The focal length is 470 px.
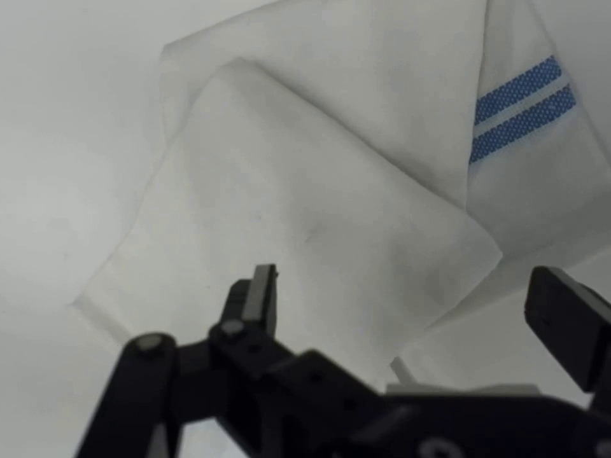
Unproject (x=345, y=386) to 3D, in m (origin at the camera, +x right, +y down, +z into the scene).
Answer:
(0.008, 0.030, 0.089)

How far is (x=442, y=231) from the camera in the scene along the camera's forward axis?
0.681 feet

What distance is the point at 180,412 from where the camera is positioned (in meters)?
0.112

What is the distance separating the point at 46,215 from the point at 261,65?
150 mm

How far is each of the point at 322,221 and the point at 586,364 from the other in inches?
4.69

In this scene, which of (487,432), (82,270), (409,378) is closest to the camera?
(487,432)

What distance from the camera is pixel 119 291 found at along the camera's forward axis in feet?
0.790

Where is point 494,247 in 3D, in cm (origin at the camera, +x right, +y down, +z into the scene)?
(8.4, 0.8, 20.6)

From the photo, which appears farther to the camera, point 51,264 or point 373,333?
point 51,264

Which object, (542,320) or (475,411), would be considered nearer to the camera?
(475,411)

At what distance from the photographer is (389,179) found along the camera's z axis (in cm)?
20.7

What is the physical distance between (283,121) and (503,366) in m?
0.162

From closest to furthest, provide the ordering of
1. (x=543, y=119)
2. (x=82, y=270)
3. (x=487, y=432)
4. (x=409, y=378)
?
(x=487, y=432), (x=543, y=119), (x=409, y=378), (x=82, y=270)

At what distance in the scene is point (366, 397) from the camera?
0.086 m

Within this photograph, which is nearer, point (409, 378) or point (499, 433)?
point (499, 433)

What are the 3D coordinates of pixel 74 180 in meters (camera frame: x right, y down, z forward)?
(-0.126, -0.026, 0.257)

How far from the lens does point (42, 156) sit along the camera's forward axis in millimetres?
257

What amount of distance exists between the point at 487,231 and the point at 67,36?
231 millimetres

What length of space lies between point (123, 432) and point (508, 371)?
0.671 feet

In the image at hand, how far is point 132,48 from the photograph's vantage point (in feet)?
0.774

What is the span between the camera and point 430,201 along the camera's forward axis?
0.206 metres

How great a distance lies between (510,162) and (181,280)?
16.7 cm

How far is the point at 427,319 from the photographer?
21.8 centimetres
